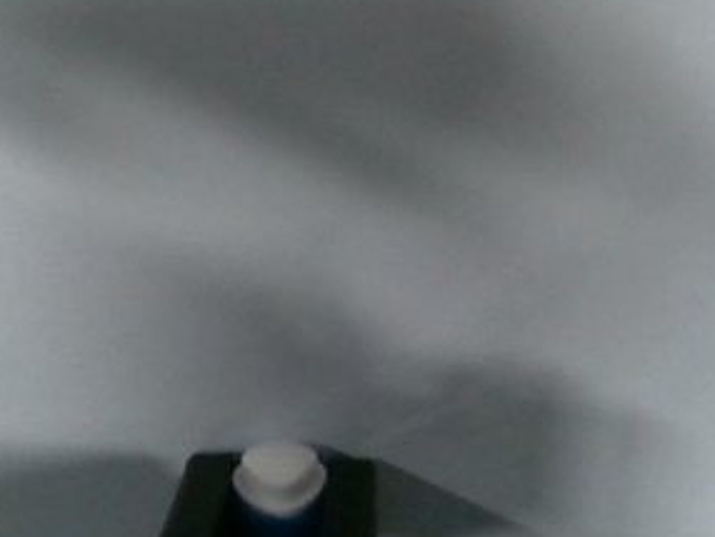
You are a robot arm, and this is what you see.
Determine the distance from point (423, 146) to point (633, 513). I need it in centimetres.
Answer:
7.2
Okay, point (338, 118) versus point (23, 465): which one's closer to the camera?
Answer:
point (338, 118)
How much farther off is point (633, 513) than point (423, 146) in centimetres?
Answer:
2.4
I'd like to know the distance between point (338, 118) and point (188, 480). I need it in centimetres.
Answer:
6.1
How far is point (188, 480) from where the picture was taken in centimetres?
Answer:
15.3
